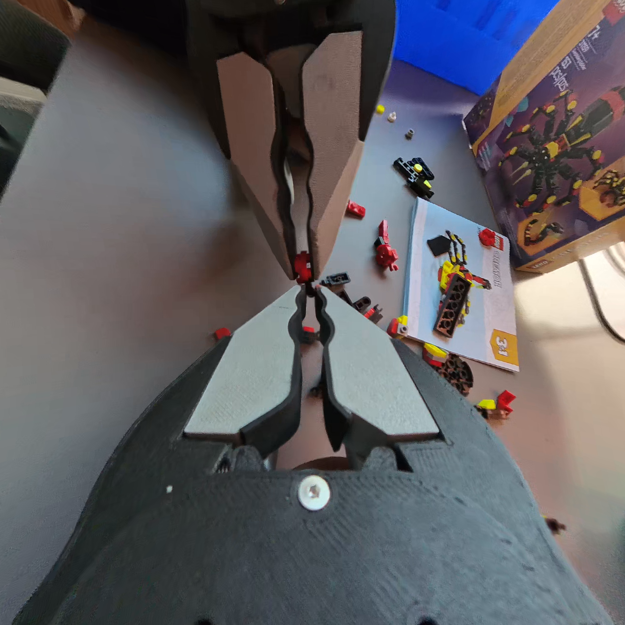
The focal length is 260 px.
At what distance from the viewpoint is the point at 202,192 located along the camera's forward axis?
18.5 centimetres

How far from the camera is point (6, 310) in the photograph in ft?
0.436

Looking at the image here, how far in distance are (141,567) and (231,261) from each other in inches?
6.12

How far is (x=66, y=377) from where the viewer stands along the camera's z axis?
5.15 inches

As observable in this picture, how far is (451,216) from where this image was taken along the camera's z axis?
9.58 inches

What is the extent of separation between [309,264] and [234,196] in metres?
0.098

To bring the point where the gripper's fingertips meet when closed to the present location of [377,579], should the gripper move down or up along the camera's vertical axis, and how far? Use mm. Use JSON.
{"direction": "down", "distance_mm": 55}

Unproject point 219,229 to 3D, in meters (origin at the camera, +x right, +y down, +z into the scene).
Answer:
(-0.064, -0.057, 0.180)

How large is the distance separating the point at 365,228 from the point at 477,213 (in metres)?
0.132

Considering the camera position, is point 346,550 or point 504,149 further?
point 504,149

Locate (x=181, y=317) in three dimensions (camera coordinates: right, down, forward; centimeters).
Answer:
(-7.7, 0.3, 15.5)

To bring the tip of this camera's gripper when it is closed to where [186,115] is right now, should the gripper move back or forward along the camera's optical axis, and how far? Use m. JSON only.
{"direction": "forward", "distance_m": 0.050}

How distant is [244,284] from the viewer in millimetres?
172

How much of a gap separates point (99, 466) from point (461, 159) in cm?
39.1

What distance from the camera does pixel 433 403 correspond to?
72 millimetres

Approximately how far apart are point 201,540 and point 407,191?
0.900ft

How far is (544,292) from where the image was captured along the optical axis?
0.251 m

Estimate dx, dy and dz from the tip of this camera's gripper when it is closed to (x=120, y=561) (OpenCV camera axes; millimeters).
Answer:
(-30, 53, -111)

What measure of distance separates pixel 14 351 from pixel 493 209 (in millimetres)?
382

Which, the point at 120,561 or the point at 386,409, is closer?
the point at 120,561

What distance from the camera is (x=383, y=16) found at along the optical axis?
10.4 cm

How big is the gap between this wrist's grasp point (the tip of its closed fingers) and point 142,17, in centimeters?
25.8

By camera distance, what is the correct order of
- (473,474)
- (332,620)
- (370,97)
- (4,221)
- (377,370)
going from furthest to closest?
(4,221)
(370,97)
(377,370)
(473,474)
(332,620)

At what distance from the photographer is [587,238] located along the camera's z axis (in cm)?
20.2

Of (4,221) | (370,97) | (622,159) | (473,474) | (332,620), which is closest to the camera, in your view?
(332,620)

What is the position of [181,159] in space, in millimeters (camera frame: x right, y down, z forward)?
(-94, -110, 189)

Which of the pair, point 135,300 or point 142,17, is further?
point 142,17
